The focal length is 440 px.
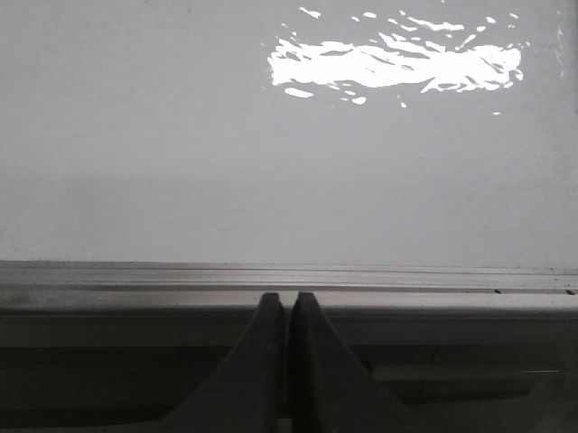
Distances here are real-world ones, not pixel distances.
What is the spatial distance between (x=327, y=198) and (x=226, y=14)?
0.09 meters

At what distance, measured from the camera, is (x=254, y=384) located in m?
0.07

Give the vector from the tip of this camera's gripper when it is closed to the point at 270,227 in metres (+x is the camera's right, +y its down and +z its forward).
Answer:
(-0.008, -0.021, 0.072)

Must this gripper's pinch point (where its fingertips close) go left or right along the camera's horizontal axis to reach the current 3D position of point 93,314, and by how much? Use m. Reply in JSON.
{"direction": "left", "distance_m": 0.069}

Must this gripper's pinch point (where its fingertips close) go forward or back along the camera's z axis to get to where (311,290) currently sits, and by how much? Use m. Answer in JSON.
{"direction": "forward", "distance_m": 0.063}

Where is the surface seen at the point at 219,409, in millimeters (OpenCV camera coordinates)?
(-10, 31, 66)

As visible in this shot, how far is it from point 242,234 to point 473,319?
0.328 feet

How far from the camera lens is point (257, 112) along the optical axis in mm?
195

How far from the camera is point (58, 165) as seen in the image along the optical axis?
0.18m

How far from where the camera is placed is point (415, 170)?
0.648ft

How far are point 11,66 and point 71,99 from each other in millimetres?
28

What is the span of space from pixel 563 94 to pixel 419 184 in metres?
0.08

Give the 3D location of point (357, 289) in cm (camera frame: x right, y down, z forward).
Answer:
(2.7, 3.7, 18.1)

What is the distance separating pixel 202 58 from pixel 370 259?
114 millimetres

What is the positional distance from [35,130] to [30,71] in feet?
0.08

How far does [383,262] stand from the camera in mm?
190

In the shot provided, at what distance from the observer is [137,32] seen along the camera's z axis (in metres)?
0.19

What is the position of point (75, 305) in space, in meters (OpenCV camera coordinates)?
(-0.076, 0.038, 0.159)

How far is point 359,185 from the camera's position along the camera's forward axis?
0.19m

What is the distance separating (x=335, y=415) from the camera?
0.07 meters

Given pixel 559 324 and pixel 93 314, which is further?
pixel 559 324

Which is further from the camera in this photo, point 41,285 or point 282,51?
point 282,51

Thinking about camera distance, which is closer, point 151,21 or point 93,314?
point 93,314

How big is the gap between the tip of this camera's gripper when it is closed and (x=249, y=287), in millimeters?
61

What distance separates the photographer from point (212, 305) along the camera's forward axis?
168 millimetres
